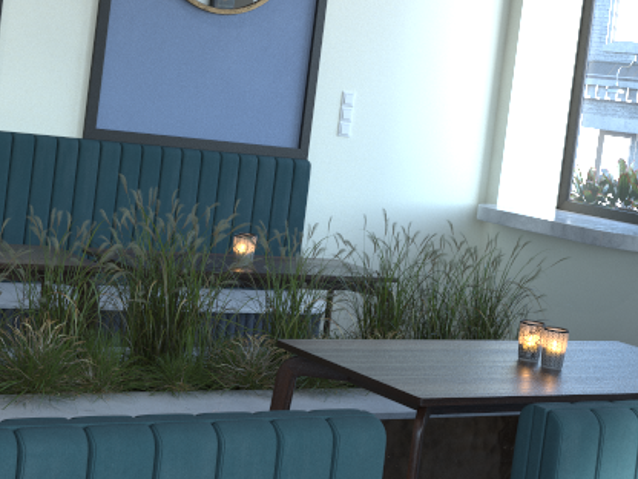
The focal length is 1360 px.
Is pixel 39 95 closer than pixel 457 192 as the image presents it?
Yes

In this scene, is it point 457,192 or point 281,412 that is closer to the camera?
point 281,412

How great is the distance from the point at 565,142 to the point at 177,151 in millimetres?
2601

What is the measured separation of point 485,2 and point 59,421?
20.1ft

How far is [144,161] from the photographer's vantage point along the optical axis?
262 inches

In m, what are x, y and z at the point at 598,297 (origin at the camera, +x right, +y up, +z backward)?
(1.48, -0.30, -7.25)

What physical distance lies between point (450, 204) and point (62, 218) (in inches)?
95.9

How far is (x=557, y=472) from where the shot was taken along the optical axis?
8.44 ft

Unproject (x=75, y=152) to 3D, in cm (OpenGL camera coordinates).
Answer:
(-116, 41, -644)

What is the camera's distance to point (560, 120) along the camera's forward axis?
26.6 feet

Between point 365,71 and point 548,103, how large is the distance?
128 cm

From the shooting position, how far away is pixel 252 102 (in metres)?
7.03

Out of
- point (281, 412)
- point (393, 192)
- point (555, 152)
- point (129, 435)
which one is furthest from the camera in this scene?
point (555, 152)

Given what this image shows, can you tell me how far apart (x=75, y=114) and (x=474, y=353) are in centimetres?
294

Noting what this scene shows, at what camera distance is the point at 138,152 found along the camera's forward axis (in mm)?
6627

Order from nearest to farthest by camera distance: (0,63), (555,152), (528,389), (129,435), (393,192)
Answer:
(129,435), (528,389), (0,63), (393,192), (555,152)

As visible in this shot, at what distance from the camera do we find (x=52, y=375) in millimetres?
4107

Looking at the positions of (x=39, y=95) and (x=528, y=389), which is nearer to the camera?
(x=528, y=389)

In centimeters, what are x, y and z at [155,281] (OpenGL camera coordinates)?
(-54, -14, -452)

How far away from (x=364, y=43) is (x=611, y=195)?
173 cm

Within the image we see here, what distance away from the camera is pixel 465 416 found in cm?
483

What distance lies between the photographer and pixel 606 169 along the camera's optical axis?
791 centimetres

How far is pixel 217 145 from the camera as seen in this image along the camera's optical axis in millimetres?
6925
